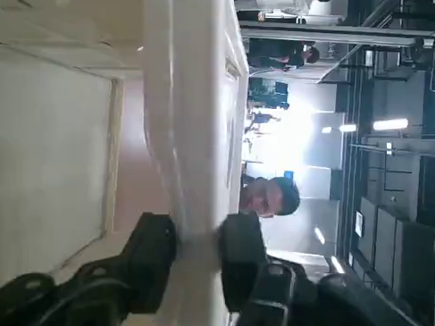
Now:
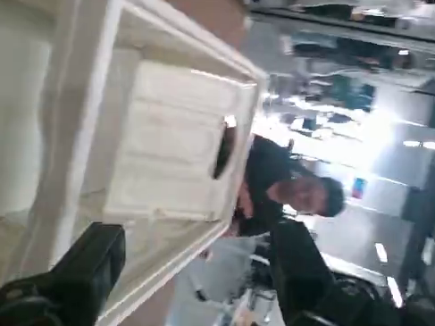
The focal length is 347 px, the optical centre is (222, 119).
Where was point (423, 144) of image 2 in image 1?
[338, 128]
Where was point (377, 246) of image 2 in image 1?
[316, 229]
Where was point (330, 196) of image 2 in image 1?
[285, 194]
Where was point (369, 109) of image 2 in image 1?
[286, 105]
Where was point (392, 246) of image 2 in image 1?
[327, 227]
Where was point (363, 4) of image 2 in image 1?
[266, 9]
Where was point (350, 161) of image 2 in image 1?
[277, 156]
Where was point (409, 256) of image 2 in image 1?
[343, 232]
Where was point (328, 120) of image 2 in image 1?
[252, 121]
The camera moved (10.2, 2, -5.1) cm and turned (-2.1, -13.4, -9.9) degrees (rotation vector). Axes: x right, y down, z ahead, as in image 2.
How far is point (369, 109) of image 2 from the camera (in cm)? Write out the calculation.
In image 1: (286, 105)
Lens distortion: small
Corrected for the turn = (286, 105) rotated by (2.1, 13.4, 9.9) degrees = (378, 110)
Parallax in x = 378 - 369 = 9 px, too small to triangulate
Depth by eye ≈ 623.0 cm
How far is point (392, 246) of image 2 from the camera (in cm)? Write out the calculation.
In image 1: (327, 227)
Lens distortion: small
Corrected for the turn = (327, 227) rotated by (2.1, 13.4, 9.9) degrees = (400, 248)
Parallax in x = 400 - 392 = 8 px, too small to triangulate
Depth by eye ≈ 612.2 cm
